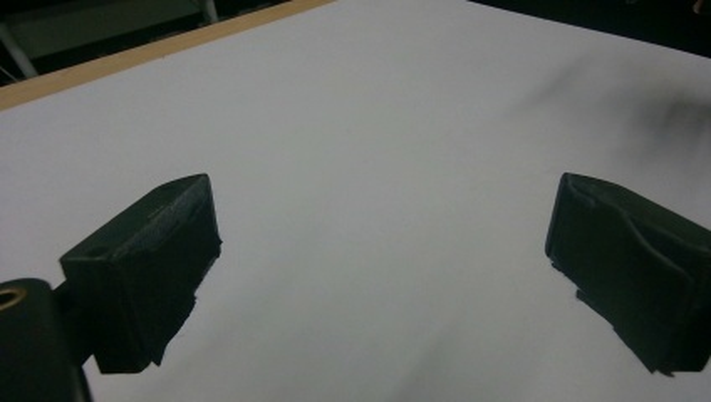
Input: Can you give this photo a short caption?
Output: Open gripper above a bare white surface
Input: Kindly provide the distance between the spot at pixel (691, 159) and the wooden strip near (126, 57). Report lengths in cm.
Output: 57.3
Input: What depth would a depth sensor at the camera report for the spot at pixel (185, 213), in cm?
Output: 7.8
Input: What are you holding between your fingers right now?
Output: Nothing
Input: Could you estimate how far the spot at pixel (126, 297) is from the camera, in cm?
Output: 6.1
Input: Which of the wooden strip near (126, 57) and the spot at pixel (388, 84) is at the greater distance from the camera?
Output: wooden strip near (126, 57)
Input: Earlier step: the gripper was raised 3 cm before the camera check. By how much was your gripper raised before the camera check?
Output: 3 cm
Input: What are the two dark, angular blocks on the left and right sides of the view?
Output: Your gripper's fingers
